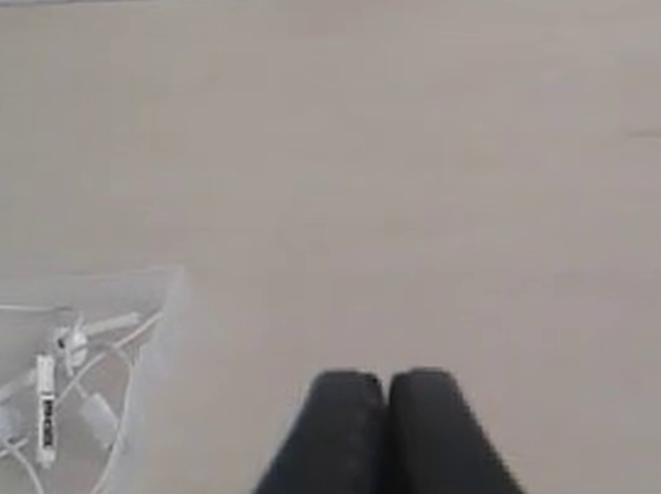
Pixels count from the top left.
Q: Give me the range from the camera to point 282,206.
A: 522 mm
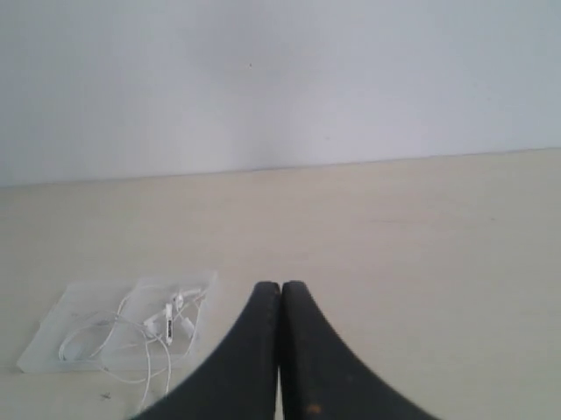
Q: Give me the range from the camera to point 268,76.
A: 596 mm
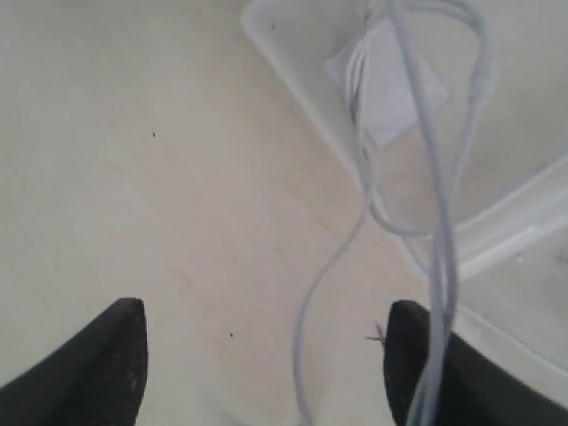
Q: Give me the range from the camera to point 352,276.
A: 164 mm
